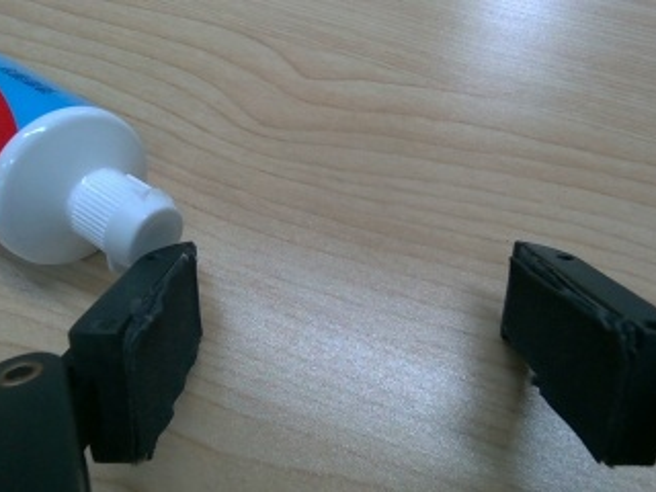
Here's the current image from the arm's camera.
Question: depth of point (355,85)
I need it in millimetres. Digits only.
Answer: 149

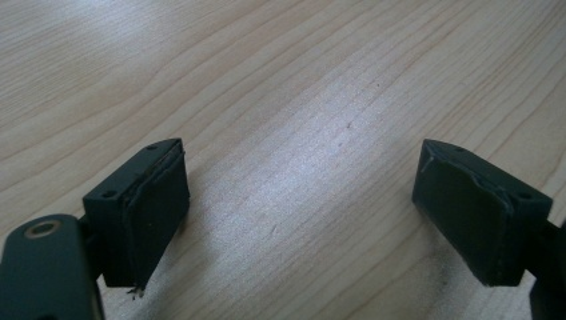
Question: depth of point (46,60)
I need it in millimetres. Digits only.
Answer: 128

